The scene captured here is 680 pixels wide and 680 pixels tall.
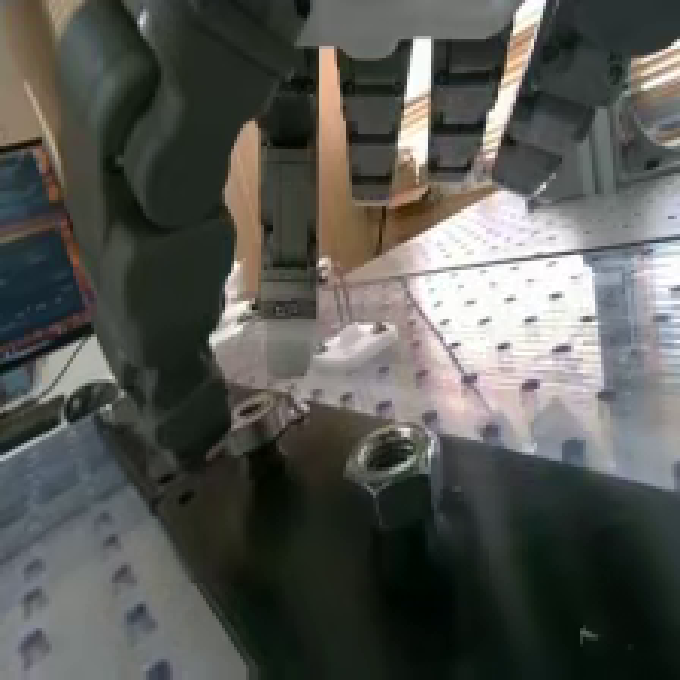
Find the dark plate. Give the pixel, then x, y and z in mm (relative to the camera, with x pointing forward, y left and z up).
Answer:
[523,569], at (77, -34, -33)

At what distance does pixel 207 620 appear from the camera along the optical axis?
0.103 metres

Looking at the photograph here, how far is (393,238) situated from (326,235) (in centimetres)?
54.6

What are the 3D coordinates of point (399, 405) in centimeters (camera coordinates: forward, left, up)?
(16.6, -2.2, -2.0)

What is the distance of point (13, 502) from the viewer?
0.231 meters

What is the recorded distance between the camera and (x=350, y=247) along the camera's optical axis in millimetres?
3432

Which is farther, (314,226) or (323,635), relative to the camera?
(314,226)

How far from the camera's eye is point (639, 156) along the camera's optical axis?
1.225 feet

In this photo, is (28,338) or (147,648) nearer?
(147,648)

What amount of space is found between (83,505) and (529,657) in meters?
0.200

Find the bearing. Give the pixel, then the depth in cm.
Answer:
(262, 414), 13.6 cm

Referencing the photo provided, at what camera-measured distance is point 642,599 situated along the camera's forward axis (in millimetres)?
66

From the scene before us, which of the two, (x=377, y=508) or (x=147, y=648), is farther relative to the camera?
(x=147, y=648)

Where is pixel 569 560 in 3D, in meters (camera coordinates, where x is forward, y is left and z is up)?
(0.076, -0.041, -0.031)

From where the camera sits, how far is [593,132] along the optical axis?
39.4 cm

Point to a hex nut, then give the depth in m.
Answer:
(399, 475), 0.080 m

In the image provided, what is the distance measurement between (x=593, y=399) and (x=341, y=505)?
0.079 m

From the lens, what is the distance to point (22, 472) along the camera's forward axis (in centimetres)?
27.5

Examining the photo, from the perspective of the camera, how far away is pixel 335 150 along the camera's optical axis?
132.24 inches

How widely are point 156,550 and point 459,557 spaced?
0.104 m
